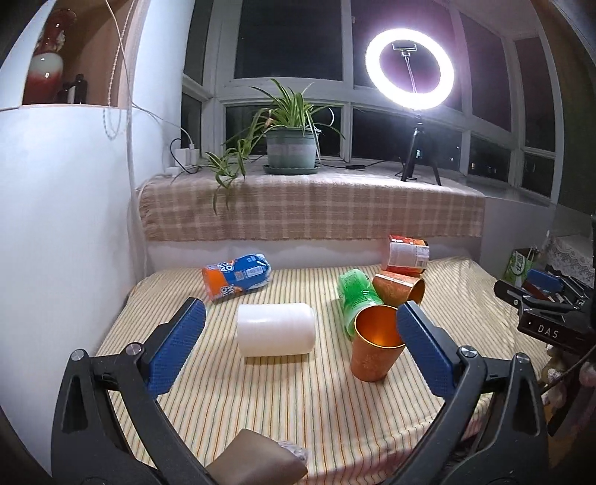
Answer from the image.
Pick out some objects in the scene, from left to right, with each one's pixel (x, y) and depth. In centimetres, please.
1. blue and orange package: [246, 273]; 39.7 cm
2. white plastic roll: [280, 329]; 25.7 cm
3. potted spider plant: [290, 131]; 49.8 cm
4. plaid cloth: [331, 203]; 47.9 cm
5. green plastic bottle: [356, 293]; 33.0 cm
6. brown object: [377, 343]; 26.8 cm
7. orange metallic cup: [394, 289]; 34.6 cm
8. red and white box: [408, 256]; 44.3 cm
9. ring light: [418, 101]; 47.8 cm

